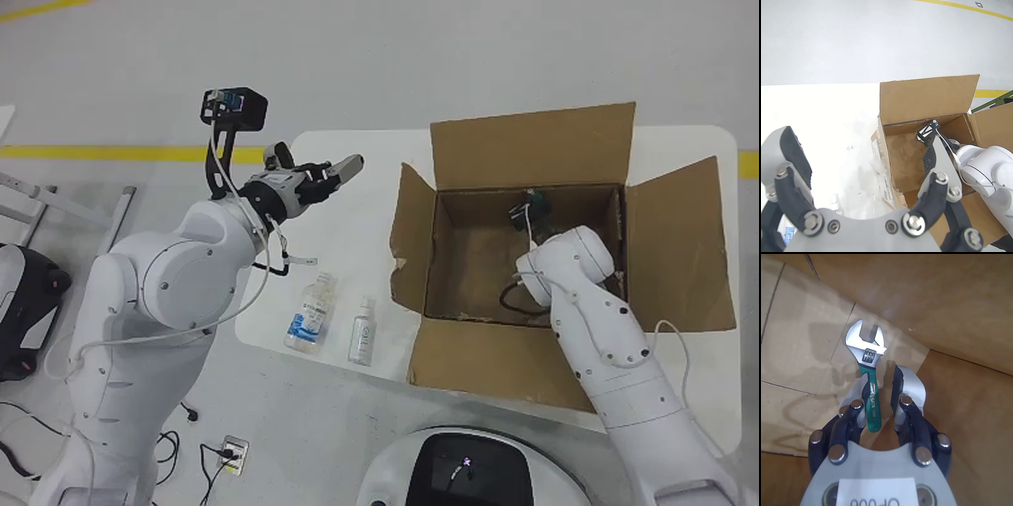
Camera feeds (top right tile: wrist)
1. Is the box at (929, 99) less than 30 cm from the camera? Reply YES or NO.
NO.
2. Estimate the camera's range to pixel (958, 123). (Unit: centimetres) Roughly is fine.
50 cm.
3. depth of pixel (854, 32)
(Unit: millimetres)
1473 mm.
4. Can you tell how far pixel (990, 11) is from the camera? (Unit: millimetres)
2288 mm.
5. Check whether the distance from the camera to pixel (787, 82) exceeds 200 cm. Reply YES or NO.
NO.
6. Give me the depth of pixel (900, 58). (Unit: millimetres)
1524 mm.
